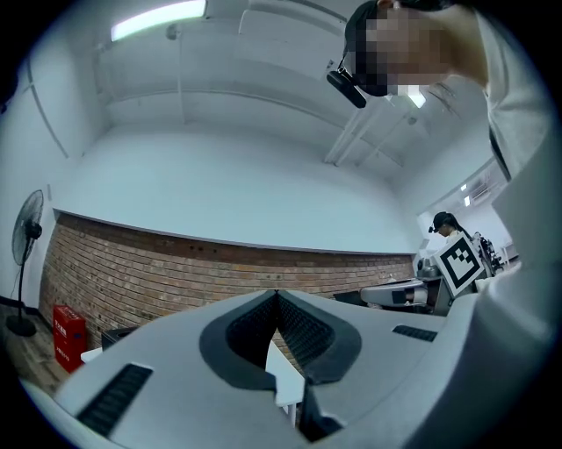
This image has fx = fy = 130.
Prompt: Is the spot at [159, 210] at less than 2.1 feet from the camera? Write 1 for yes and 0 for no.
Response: 0

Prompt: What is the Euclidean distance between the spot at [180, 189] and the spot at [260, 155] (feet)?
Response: 3.3 feet

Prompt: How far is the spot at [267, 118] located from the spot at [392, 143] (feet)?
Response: 8.3 feet

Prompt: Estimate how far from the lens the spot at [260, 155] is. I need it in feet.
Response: 5.1 feet

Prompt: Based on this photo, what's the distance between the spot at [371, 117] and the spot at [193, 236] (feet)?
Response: 8.5 feet

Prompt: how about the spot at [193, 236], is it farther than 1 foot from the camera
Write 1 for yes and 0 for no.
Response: 1

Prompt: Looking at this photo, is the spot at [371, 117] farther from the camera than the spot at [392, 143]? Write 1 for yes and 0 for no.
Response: 0

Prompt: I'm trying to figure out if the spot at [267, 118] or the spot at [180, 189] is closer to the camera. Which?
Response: the spot at [180, 189]

